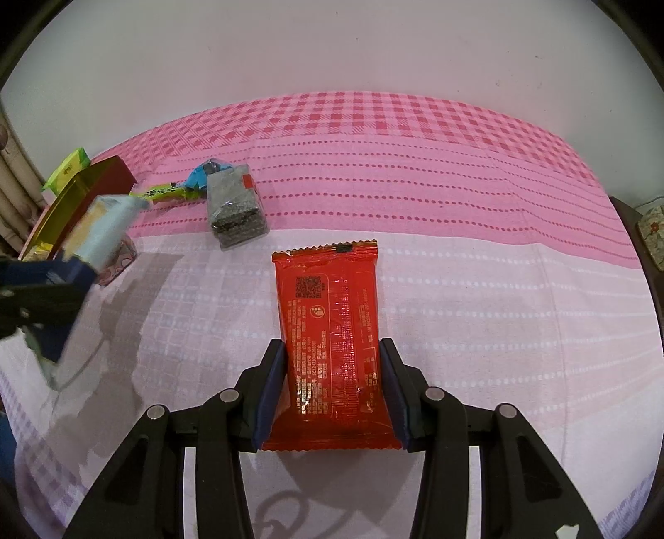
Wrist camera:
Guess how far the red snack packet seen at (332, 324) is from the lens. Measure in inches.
4.4 inches.
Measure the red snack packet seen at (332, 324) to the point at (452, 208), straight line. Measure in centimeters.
12.9 centimeters.
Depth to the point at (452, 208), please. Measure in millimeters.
170 millimeters.
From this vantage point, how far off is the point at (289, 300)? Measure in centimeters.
11.9 centimeters.
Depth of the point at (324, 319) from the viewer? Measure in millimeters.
112 millimeters.
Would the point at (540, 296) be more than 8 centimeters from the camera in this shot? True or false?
True.
